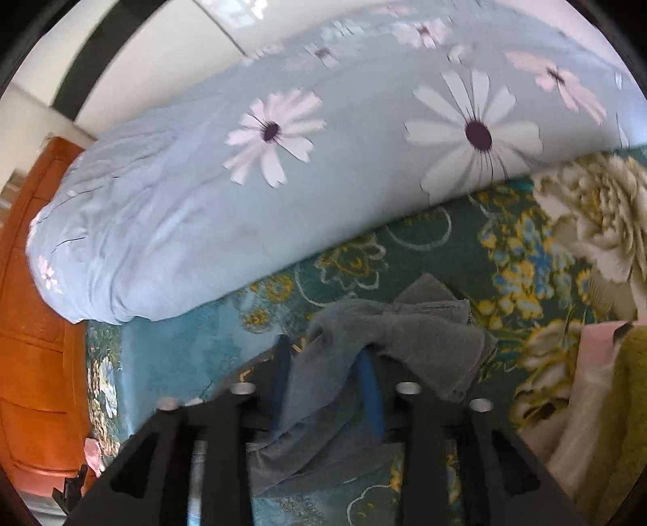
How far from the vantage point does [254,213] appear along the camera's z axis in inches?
12.39

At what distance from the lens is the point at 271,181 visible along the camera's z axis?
0.306 m

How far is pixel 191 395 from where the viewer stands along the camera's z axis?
331mm

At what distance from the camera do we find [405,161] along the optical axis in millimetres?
235

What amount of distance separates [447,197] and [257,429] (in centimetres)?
26.7

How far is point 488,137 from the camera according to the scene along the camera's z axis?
0.632ft

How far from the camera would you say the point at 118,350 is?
49.2 centimetres

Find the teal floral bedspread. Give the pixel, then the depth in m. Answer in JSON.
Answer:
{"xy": [428, 242], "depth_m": 0.248}

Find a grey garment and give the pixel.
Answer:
(409, 323)

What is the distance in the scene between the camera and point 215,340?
34.0 centimetres

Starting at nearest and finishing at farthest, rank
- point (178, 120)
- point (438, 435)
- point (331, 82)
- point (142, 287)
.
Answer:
point (438, 435) < point (331, 82) < point (142, 287) < point (178, 120)

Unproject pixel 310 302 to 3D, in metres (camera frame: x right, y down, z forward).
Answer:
(-0.014, 0.033, 0.291)

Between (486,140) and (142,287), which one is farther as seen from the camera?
(142,287)

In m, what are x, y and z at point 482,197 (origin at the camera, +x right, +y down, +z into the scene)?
(0.179, -0.086, 0.231)

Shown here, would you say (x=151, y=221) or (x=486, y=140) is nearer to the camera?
(x=486, y=140)

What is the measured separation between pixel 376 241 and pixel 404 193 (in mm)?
64

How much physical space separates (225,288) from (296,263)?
0.385 feet

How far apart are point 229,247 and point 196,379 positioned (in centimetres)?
21.5

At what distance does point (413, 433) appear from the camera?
56 millimetres
